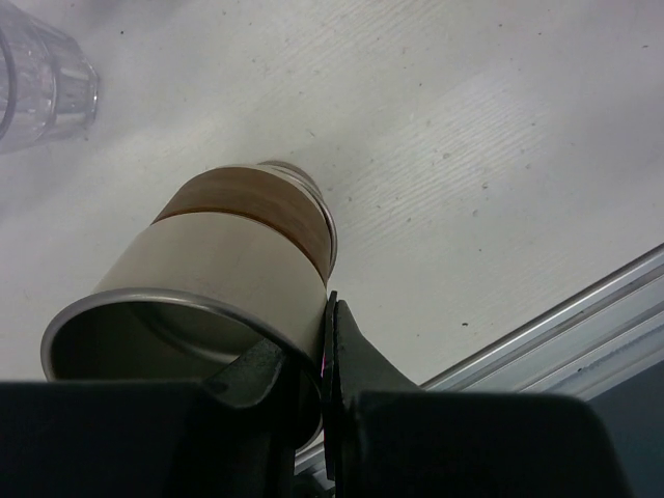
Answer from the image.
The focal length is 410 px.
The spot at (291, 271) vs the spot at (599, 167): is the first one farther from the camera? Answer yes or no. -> no
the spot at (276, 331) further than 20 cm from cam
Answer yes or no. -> no
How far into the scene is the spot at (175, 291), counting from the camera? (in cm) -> 9.0 cm
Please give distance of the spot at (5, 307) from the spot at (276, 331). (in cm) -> 30.2 cm
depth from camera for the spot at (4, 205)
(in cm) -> 26.8 cm
